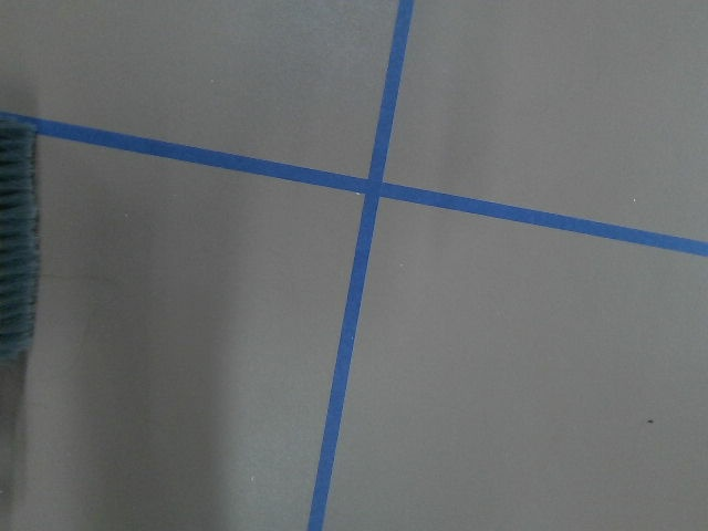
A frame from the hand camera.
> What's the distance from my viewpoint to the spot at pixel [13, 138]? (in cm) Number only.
31.3
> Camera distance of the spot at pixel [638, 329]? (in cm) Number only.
37.3
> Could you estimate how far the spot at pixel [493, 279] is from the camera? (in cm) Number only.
35.9
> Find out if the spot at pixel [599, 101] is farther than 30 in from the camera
No
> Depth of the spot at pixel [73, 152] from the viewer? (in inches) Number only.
12.8
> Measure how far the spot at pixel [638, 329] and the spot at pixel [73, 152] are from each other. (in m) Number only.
0.407
